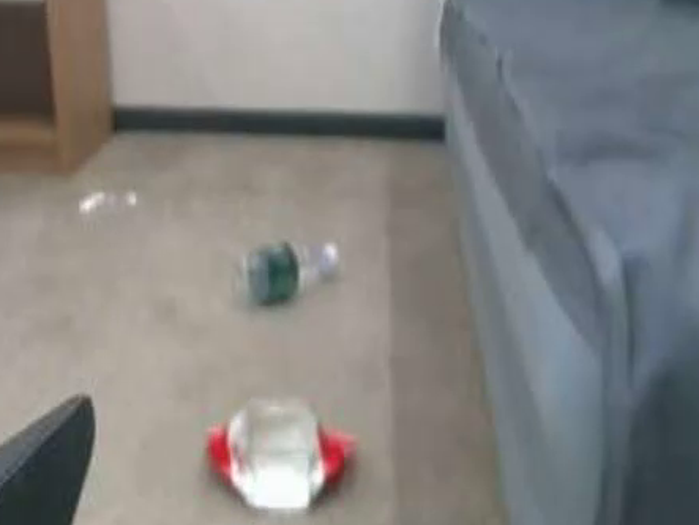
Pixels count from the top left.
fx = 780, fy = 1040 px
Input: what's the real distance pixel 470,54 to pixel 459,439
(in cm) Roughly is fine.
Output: 38 cm
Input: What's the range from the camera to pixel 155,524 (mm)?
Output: 757 mm
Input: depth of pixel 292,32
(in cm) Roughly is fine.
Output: 188 cm
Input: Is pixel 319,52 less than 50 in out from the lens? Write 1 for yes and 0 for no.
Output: 0
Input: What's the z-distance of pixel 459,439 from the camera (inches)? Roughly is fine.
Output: 35 in
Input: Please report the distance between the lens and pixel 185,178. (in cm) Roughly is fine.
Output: 166 cm
